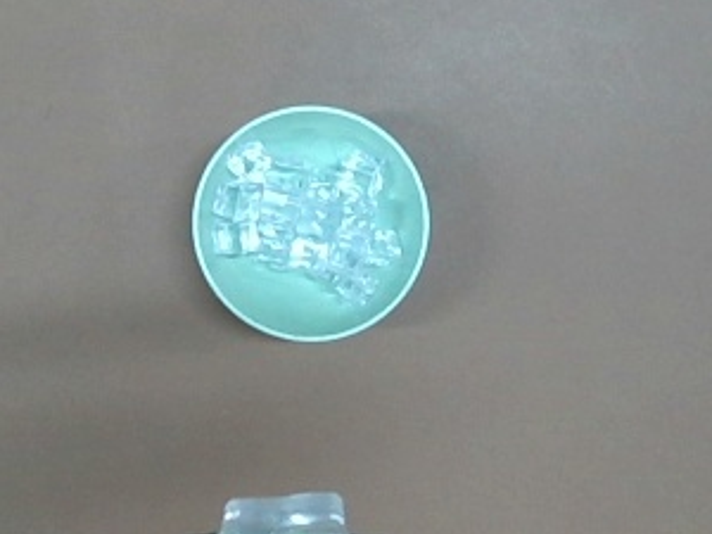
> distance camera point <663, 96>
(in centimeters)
Its depth is about 56.9 cm.
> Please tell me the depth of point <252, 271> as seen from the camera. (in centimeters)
55.1 cm.
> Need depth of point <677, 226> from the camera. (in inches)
Its depth is about 22.8 in.
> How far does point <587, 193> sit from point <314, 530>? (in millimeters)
The distance is about 455 mm.
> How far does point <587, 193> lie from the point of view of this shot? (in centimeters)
The camera is 57.6 cm from point <587, 193>.
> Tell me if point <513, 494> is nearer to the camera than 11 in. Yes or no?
no
